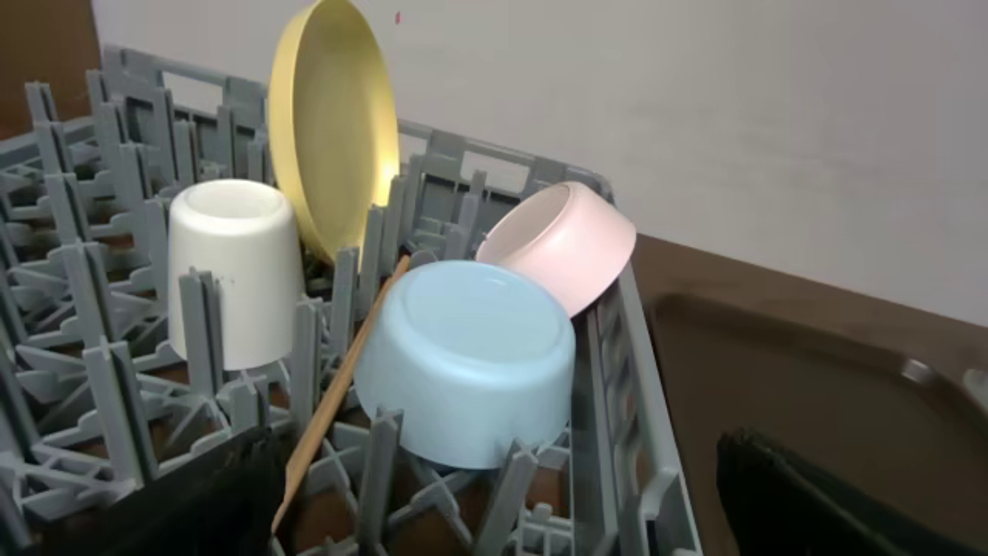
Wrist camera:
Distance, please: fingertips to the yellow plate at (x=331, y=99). 33.7 cm
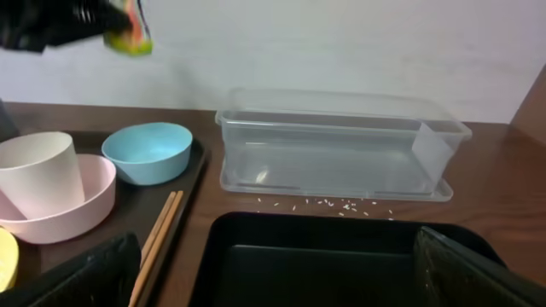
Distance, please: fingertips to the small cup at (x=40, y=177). 27.8 cm
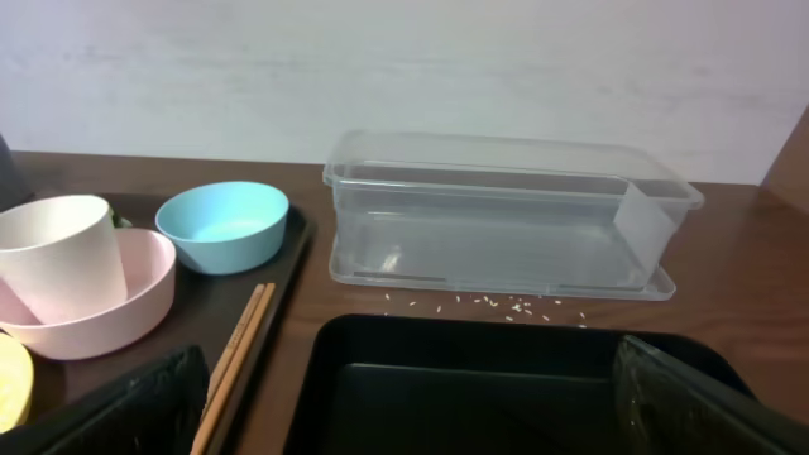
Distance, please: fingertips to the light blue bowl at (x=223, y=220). 38.7 cm
